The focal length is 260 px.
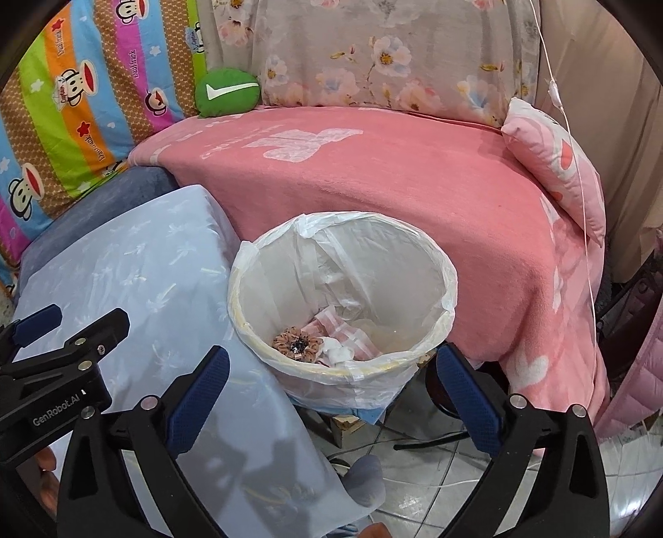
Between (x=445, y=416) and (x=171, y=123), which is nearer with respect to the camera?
(x=445, y=416)

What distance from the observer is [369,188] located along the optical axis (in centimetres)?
37.1

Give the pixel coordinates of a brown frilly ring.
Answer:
(296,344)

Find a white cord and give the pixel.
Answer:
(577, 165)

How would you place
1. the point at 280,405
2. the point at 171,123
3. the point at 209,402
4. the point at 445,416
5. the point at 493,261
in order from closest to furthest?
the point at 209,402 → the point at 280,405 → the point at 493,261 → the point at 445,416 → the point at 171,123

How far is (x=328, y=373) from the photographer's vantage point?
195 mm

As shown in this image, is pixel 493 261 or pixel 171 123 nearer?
pixel 493 261

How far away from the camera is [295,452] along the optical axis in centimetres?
16.2

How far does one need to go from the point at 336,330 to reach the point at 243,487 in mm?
327

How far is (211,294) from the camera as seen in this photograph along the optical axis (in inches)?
10.82

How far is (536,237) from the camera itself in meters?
0.291

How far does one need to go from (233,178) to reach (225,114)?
2.851 feet

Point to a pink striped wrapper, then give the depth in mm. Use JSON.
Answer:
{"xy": [346, 328], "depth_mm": 436}

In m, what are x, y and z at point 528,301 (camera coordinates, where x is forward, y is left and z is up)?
(0.292, -0.280, -0.033)

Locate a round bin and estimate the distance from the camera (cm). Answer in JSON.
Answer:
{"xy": [449, 289], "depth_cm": 25.2}

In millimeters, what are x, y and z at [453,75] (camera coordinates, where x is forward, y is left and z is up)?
(595, -405, 687)

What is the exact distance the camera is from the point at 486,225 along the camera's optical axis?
306mm

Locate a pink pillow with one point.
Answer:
(555, 165)

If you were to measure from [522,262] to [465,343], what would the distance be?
17.8 centimetres

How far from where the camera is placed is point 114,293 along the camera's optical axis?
27.9 cm

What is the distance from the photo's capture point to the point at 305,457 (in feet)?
0.526

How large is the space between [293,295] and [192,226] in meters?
0.211

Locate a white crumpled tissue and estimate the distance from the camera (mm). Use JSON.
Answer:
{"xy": [338, 352], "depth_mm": 363}
